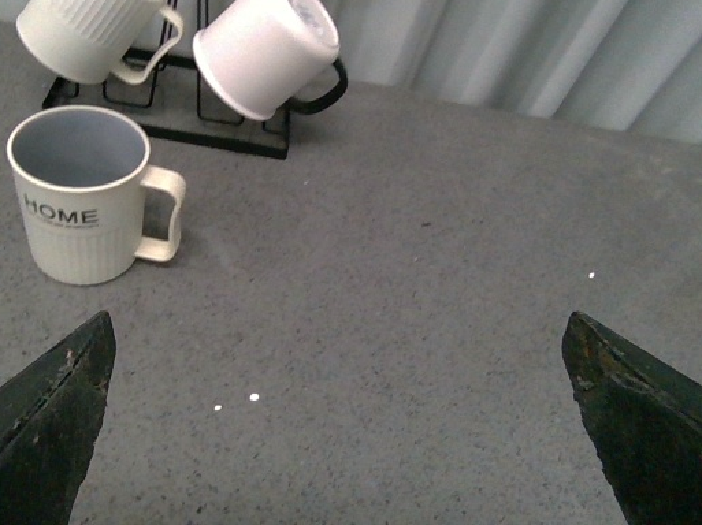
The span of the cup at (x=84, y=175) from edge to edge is 9.3 cm.
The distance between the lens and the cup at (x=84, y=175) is 39.6 cm.
